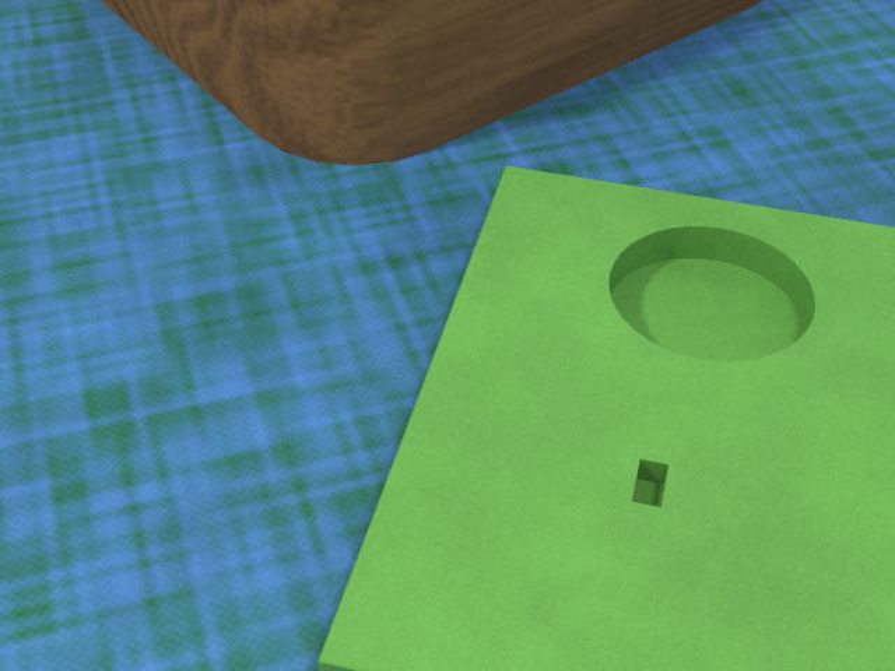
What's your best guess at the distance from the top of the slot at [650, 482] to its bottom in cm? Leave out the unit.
0.7
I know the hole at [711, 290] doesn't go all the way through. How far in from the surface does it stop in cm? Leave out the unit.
1.2
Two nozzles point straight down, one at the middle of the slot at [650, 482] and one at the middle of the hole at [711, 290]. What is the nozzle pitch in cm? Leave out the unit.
7.1
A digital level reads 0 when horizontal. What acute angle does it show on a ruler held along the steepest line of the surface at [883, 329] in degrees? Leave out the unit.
0
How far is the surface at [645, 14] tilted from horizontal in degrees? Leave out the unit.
90
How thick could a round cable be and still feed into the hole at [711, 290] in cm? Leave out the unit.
5.5
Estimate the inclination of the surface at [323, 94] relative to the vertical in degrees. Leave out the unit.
0
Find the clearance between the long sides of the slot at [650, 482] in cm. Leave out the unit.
0.7
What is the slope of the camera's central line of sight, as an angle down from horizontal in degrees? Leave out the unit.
43
